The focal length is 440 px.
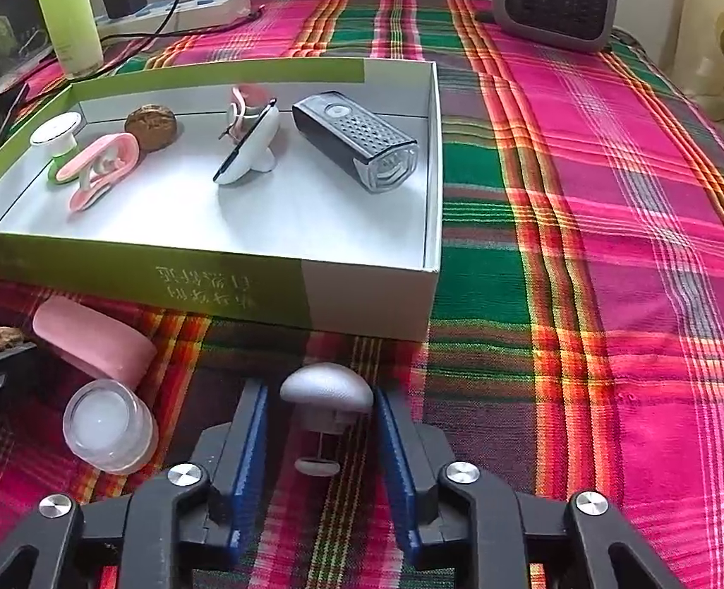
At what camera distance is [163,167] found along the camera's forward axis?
0.207 meters

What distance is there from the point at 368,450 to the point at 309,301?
48 millimetres

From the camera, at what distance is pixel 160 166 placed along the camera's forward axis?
0.207 meters

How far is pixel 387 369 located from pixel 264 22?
1.263ft

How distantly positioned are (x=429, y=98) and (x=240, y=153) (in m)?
0.107

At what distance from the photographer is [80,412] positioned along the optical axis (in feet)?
0.350

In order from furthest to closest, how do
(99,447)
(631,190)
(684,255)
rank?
(631,190) > (684,255) > (99,447)

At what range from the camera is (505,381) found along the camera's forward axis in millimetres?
134

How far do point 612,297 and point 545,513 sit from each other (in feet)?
0.364

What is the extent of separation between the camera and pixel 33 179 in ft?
0.681

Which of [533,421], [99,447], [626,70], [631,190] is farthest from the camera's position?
[626,70]

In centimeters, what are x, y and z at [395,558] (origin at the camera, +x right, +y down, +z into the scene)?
(1.1, 7.1, 10.2)

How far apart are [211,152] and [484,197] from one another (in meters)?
0.140

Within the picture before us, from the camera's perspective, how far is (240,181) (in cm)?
19.5

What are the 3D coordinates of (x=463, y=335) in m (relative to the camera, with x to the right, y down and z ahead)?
(0.035, 0.014, 0.144)

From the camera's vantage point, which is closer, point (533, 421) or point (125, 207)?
point (533, 421)

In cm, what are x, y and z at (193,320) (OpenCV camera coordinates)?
(-6.0, 1.0, 14.8)

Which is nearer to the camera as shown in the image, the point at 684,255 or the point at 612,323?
the point at 612,323

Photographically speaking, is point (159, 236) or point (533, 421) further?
point (159, 236)

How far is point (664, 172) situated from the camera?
0.206 metres

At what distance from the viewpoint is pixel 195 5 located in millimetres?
360

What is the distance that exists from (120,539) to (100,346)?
7.6cm

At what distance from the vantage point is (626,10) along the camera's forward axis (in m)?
0.444
